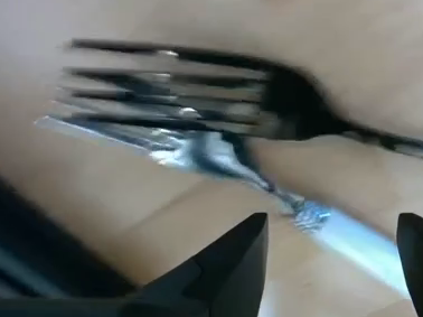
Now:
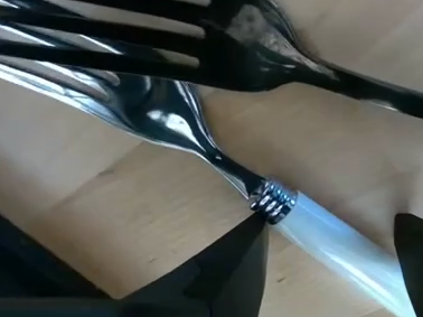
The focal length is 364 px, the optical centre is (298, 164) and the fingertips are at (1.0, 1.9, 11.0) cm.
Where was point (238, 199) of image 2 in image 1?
[284, 217]
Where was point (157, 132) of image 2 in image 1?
[217, 172]
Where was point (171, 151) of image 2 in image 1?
[228, 186]
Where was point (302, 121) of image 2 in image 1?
[333, 161]
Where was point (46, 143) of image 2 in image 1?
[125, 184]
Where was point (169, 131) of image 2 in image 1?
[228, 171]
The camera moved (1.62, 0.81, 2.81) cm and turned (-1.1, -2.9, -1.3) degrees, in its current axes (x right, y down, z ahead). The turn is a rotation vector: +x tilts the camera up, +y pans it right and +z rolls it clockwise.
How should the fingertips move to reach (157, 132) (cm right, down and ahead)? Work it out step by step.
Match in image 1: (217, 172)
Lens distortion: small
With the camera's turn undone = (217, 172) rotated by (1.1, 2.9, 1.3) degrees = (236, 163)
Shift in x = 236 − 157 = 79 px
Pixels from centre = 236 − 298 = -62 px
Depth = (focal length × move right − pixels from centre × move ahead) / shift = (364 × 1.62 − (-62) × 2.81) / 79 = (589.68 − (-174.22)) / 79 = 763.9 / 79 = 9.7 cm
Right of the camera = (x − centre x) × depth / focal length = (157 − 298) × 9.7 / 364 = -3.8 cm
Down from the camera = (y − centre y) × depth / focal length = (132 − 164) × 9.7 / 364 = -0.9 cm
From the fingertips = (right, down, depth) − fingertips = (-3.8, -0.9, 9.7) − (1.0, 1.9, 11.0) = (-4.8, -2.8, -1.3) cm
Between the fingers? no
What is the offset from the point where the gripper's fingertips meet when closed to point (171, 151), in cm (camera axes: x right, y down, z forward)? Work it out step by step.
Match in image 1: (228, 186)
Lens distortion: small
With the camera's turn undone = (228, 186) rotated by (1.1, 2.9, 1.3) degrees = (247, 177)
Shift in x = 247 − 171 = 76 px
Pixels from centre = 247 − 298 = -51 px
Depth = (focal length × move right − pixels from centre × move ahead) / shift = (364 × 1.62 − (-51) × 2.81) / 76 = (589.68 − (-143.31)) / 76 = 732.99 / 76 = 9.6 cm
Right of the camera = (x − centre x) × depth / focal length = (171 − 298) × 9.6 / 364 = -3.3 cm
Down from the camera = (y − centre y) × depth / focal length = (151 − 164) × 9.6 / 364 = -0.3 cm
From the fingertips = (right, down, depth) − fingertips = (-3.3, -0.3, 9.6) − (1.0, 1.9, 11.0) = (-4.3, -2.2, -1.4) cm
Between the fingers? no
